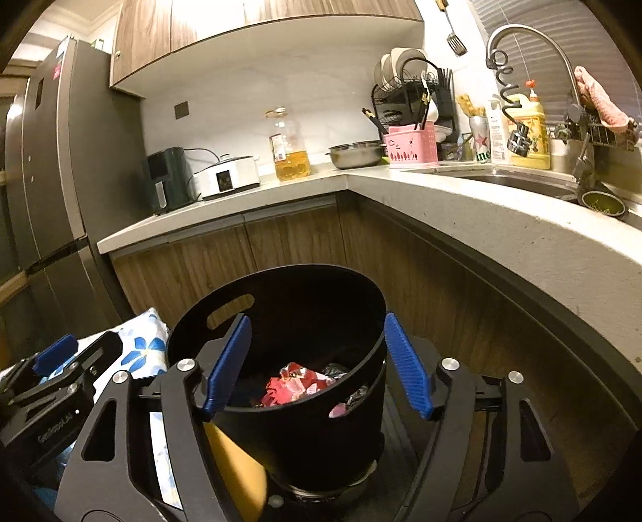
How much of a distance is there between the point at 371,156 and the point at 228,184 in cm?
63.1

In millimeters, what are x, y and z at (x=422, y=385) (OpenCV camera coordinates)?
(34, 42, 66)

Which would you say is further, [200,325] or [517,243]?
[200,325]

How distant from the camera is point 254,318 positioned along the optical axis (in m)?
0.338

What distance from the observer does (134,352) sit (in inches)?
12.15

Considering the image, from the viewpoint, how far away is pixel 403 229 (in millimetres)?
434

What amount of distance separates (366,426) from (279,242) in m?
0.648

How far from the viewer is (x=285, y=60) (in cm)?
100.8

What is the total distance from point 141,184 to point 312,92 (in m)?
1.054

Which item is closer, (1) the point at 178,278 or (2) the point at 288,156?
(1) the point at 178,278

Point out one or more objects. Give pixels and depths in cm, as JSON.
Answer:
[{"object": "black bin", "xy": [281, 321], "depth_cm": 34.9}]

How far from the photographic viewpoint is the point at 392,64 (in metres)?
0.775

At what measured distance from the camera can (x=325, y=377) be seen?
11.31 inches

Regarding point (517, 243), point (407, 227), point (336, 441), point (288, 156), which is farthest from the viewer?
point (288, 156)

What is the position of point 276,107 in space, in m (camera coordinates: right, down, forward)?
(-0.220, -0.783, 1.106)

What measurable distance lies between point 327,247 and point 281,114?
2.110ft

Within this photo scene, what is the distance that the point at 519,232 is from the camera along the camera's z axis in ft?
0.419

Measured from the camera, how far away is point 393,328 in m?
0.107
